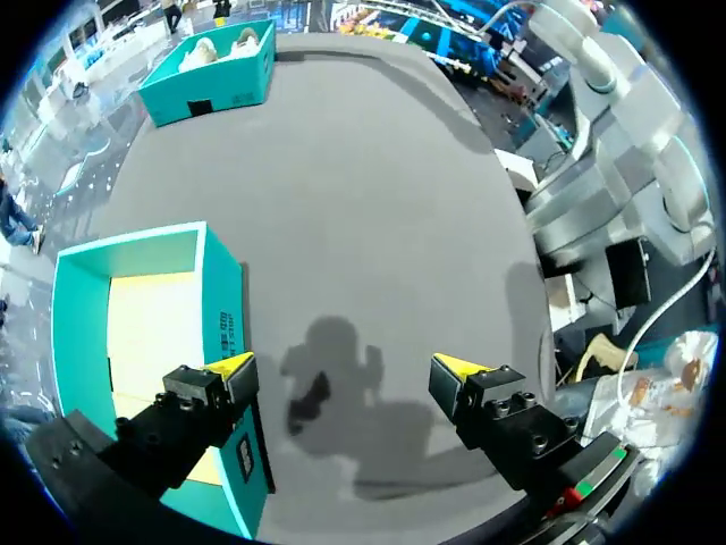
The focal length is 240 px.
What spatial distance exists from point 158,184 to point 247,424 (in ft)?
1.496

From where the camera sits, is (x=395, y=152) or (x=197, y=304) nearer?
(x=197, y=304)

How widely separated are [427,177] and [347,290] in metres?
0.279

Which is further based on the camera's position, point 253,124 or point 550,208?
point 550,208

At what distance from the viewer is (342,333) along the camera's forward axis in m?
0.330

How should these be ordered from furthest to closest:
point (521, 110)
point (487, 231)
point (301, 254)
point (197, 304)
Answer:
point (521, 110) → point (487, 231) → point (301, 254) → point (197, 304)

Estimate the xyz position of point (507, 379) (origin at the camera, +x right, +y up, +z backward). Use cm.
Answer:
(5.5, -3.9, -6.8)

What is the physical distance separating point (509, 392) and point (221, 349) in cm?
24.4

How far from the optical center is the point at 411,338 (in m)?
0.345

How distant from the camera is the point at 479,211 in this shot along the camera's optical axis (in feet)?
1.450

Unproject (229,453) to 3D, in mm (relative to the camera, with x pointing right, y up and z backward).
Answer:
(-123, -177, -159)

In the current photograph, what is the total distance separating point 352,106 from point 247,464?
68.5 centimetres

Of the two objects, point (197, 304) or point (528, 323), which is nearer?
point (197, 304)

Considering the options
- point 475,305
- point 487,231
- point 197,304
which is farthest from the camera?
point 487,231

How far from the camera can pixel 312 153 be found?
0.407m

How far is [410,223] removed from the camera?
40.0cm

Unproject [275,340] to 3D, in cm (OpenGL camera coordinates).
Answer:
(-11.1, -9.4, -31.0)

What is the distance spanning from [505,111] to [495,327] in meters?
2.985

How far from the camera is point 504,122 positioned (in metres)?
1.848

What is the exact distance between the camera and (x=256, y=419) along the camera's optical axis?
0.272 metres

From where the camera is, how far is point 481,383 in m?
0.070

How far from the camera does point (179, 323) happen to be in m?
0.269

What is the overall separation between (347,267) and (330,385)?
0.570 ft
